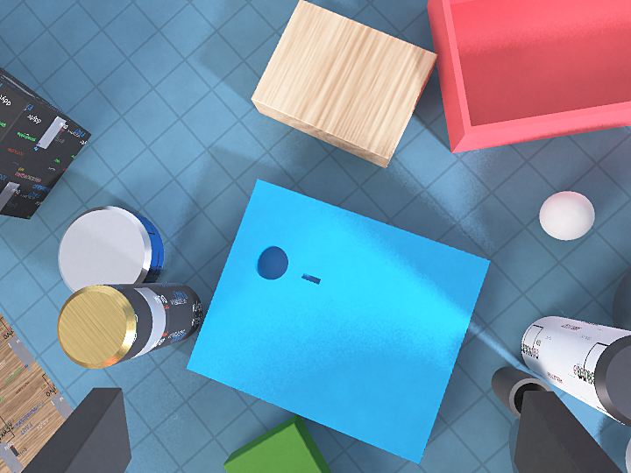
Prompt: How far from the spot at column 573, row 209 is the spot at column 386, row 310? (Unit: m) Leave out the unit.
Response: 0.165

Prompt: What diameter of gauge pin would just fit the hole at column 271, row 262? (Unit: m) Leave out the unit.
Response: 0.029

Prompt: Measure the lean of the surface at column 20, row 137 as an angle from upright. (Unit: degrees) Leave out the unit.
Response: 0

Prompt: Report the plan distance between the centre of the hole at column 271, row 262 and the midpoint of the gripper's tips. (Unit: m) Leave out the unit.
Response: 0.082

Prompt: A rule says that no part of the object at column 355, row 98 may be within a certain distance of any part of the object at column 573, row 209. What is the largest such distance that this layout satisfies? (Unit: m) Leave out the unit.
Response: 0.130

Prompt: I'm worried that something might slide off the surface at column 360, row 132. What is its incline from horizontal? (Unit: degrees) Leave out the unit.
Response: 0

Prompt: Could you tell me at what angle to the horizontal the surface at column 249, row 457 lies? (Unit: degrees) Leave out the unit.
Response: 1

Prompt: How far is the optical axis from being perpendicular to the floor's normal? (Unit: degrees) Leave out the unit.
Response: 83

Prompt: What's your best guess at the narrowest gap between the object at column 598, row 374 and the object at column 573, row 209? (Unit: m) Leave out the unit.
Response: 0.063

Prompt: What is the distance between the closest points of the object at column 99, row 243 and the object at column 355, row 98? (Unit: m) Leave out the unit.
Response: 0.142

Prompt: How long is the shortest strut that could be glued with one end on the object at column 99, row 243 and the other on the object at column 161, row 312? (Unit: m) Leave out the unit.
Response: 0.004

